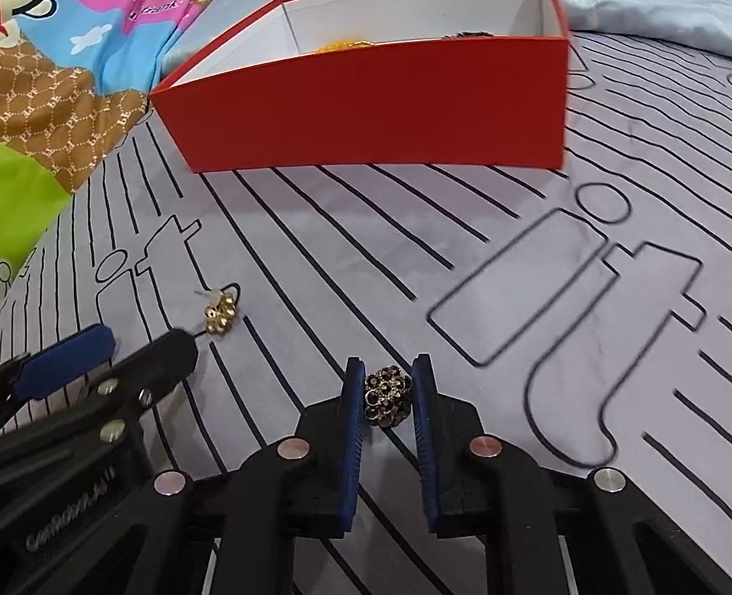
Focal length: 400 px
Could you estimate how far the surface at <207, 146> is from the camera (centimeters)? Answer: 22.0 centimeters
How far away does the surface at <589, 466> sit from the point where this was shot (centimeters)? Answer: 9.9 centimeters
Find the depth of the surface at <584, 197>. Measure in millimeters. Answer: 153 millimeters
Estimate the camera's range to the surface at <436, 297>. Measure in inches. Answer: 5.7 inches
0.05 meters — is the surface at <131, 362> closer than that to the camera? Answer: No
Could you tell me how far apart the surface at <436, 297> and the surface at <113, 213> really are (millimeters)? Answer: 241 millimeters
